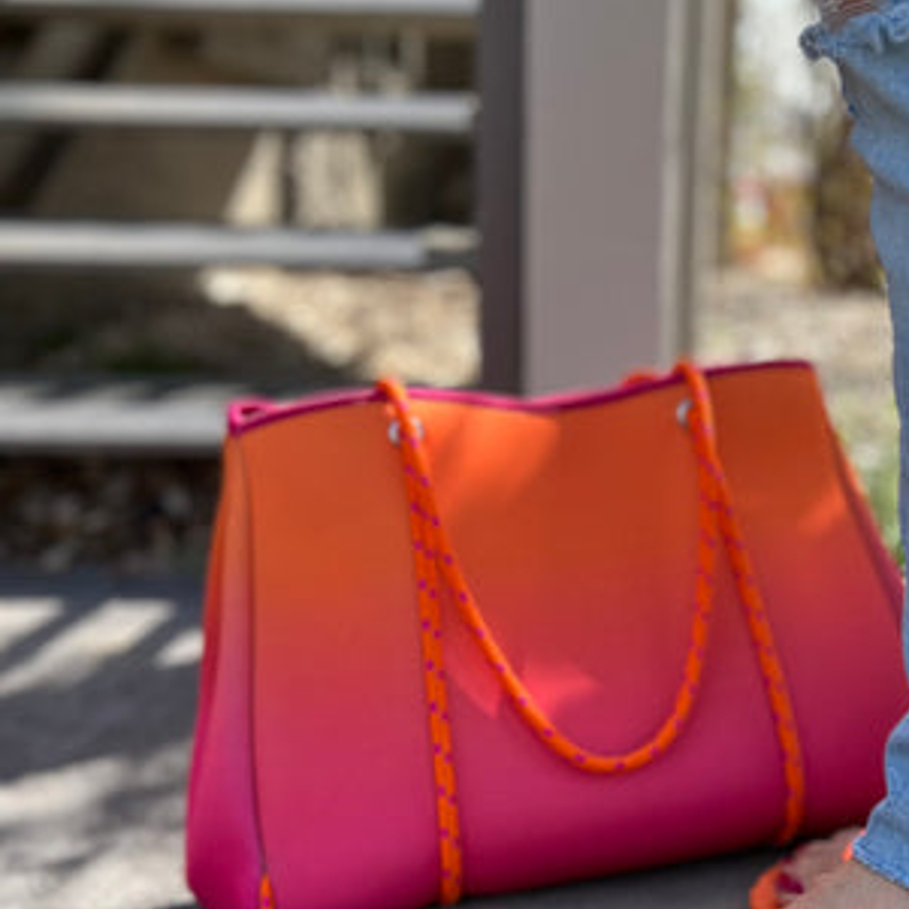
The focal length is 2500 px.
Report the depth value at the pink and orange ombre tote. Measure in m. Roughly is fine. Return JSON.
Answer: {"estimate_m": 1.4}
